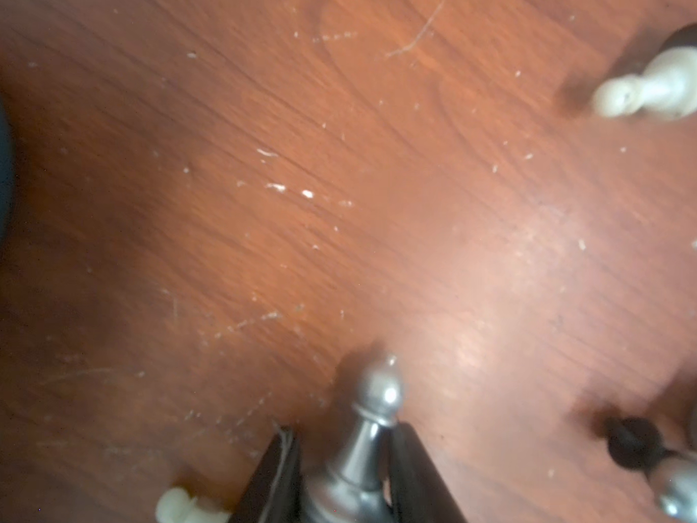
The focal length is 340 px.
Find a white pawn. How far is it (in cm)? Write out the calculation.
Position in the image: (675, 86)
Edge pixels: (645, 67), (672, 118)
Size in the image = sqrt((672 - 645)**2 + (118 - 67)**2) = 58 px
Actual size ~ 1.4 cm
Depth = focal length * actual size / size in the image = 340 * 1.4 / 58 = 8.2 cm
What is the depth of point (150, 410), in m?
0.100
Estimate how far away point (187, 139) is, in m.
0.093
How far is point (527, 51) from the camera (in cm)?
9.4
